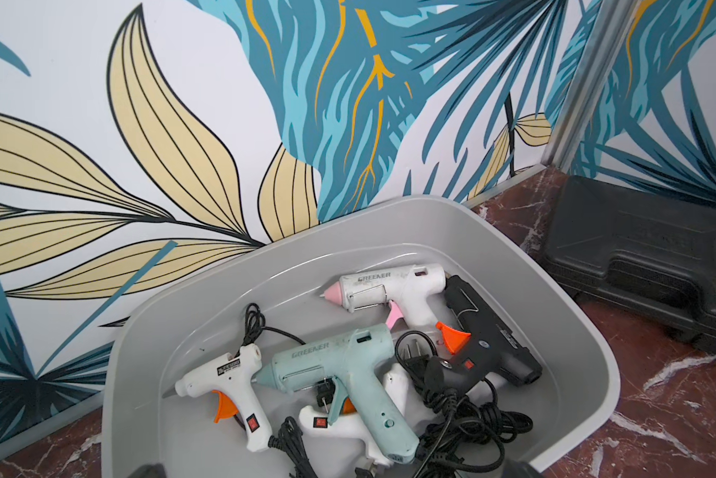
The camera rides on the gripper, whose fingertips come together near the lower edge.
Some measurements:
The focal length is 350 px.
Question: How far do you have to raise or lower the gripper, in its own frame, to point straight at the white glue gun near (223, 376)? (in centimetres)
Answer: 18.4 down

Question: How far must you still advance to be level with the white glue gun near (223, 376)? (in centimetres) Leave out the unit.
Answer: 24.4

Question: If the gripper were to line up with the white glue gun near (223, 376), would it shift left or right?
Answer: left

